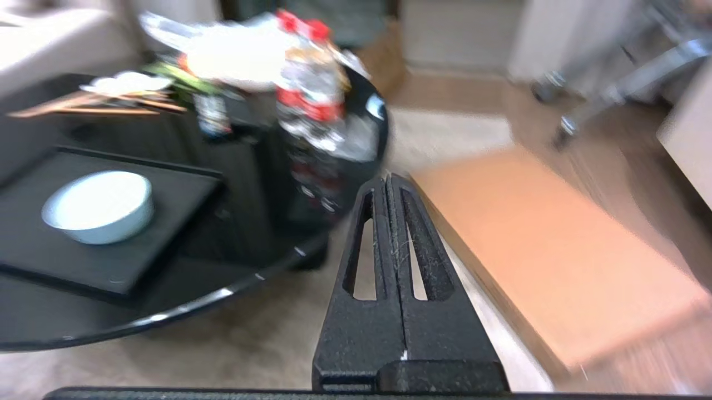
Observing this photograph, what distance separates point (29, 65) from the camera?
1.145 m

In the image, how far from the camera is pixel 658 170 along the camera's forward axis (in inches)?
56.37

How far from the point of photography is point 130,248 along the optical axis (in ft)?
1.611

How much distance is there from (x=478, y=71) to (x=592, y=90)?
595 mm

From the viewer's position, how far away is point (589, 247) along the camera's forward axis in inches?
39.16

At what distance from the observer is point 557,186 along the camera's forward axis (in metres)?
1.184

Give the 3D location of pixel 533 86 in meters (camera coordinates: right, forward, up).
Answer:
(0.956, 1.940, 0.621)

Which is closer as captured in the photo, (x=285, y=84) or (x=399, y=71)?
(x=285, y=84)

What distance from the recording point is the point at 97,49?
4.468 ft

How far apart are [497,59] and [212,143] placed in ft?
6.528

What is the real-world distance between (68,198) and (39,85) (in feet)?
1.984

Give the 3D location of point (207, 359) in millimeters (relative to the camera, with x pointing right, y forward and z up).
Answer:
(-340, 832, -363)

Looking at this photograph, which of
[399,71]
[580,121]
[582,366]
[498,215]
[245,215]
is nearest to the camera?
[245,215]

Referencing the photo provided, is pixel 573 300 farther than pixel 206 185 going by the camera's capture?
Yes

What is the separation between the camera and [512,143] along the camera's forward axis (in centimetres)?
155.2

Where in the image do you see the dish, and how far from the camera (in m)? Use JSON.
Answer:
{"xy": [99, 206], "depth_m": 0.535}

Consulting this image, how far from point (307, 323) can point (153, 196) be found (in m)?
0.492

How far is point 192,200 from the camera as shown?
56.3 centimetres
